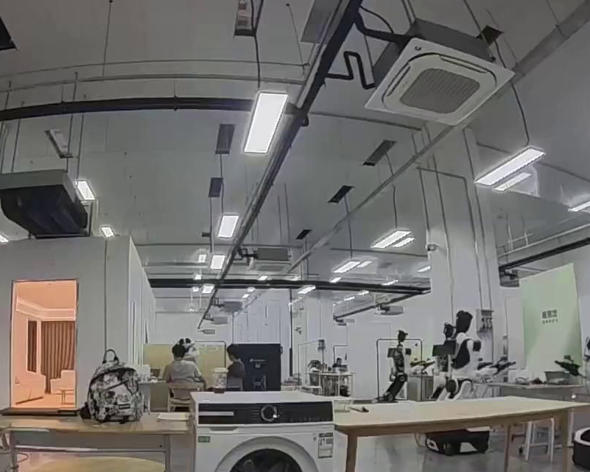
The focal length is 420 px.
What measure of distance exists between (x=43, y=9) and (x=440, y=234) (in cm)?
690.3

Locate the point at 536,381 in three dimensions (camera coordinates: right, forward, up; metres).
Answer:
(3.051, 4.520, -1.484)

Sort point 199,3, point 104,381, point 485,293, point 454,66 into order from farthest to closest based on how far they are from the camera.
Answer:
point 485,293 → point 199,3 → point 454,66 → point 104,381

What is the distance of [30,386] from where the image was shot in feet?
17.76

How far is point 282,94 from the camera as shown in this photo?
12.956 ft

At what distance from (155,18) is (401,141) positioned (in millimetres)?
5215

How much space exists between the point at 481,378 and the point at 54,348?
6.11m

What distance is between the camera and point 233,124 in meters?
7.59

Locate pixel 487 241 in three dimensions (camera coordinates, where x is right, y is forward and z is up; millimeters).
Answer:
(3471, 7305, 89)

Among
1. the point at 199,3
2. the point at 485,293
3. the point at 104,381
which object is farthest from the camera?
the point at 485,293

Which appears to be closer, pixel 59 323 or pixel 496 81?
pixel 496 81

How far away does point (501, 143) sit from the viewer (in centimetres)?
806.5

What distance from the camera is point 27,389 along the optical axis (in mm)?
5375

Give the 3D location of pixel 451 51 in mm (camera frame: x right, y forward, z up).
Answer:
(1304, 3172, 1520)

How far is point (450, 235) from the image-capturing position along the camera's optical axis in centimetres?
727.4

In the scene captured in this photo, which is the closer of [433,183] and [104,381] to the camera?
[104,381]

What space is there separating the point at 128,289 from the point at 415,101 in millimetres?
4947

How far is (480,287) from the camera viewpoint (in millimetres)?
7016

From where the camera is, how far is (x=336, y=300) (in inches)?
349.19

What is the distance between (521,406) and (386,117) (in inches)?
244.40

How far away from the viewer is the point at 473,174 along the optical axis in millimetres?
7690

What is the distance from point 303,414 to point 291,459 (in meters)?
0.20

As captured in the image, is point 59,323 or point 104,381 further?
point 59,323
